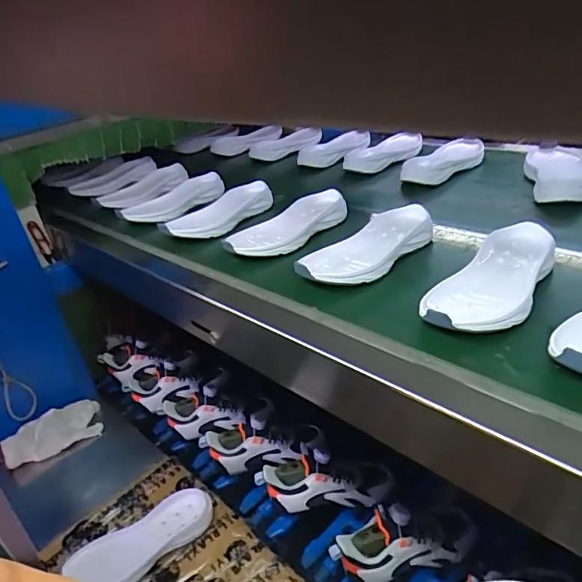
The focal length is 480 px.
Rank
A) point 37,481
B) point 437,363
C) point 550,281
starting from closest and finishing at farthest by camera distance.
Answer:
point 437,363 → point 550,281 → point 37,481

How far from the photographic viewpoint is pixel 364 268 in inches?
21.98

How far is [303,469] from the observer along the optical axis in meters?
0.742

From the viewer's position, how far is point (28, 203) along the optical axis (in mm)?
899

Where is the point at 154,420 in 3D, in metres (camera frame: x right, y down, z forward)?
(-0.279, 0.264, 0.987)

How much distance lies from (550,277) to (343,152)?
1.799 ft

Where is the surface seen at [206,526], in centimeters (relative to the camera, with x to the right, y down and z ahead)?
(-12.8, 35.5, 72.8)

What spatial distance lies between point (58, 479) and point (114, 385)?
0.787 feet

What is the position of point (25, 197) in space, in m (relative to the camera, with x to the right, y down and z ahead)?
(-0.491, -0.174, 0.893)

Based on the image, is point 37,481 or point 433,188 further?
point 37,481

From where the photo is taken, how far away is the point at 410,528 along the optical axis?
63.6 centimetres

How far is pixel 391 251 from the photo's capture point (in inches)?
22.96

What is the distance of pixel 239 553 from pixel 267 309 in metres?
0.387

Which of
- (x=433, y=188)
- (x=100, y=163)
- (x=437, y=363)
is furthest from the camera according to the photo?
(x=100, y=163)

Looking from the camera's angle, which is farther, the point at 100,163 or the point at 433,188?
the point at 100,163

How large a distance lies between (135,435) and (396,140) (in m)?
0.771

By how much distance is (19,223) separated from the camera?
2.891ft

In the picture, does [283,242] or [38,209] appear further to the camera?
[38,209]

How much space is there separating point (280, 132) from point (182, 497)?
81.7cm

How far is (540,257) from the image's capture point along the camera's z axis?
0.508m

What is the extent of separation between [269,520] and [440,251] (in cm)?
49.2

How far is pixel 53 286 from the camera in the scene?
3.126 ft

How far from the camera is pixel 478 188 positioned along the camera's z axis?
0.791m
